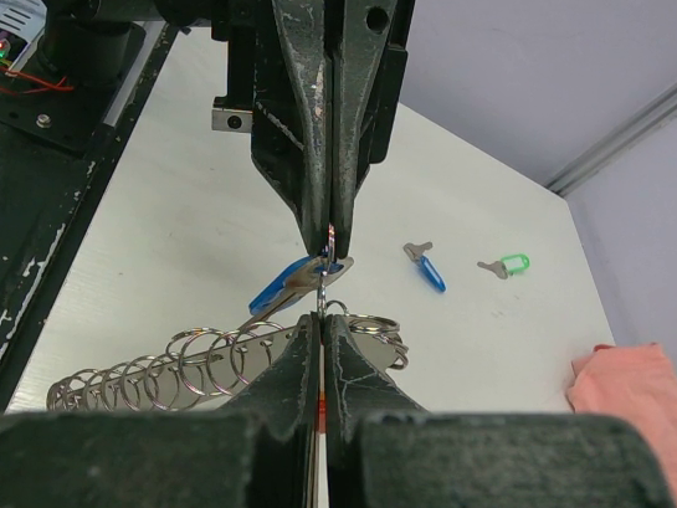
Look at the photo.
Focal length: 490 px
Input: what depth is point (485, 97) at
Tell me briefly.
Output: About 796 mm from the camera.
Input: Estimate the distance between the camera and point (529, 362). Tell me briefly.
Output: Maybe 568 mm.
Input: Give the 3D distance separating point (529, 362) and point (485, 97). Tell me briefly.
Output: Straight line: 444 mm.
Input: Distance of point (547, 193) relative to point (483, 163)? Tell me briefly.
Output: Looks like 155 mm.
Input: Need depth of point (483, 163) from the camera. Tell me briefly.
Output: Close to 783 mm.
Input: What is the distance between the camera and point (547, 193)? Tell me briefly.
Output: Estimated at 854 mm.
